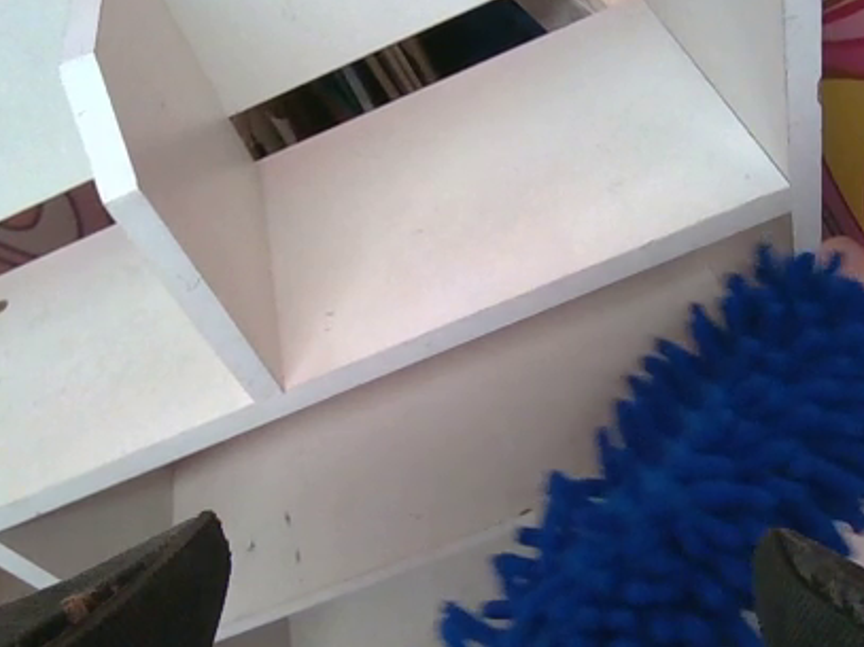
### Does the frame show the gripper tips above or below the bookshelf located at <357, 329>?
Below.

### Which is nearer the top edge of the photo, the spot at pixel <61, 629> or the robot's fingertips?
The robot's fingertips.

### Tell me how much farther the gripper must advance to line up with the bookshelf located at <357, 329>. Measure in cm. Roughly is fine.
14 centimetres.

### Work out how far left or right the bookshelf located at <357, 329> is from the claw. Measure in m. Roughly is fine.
0.05 metres left.

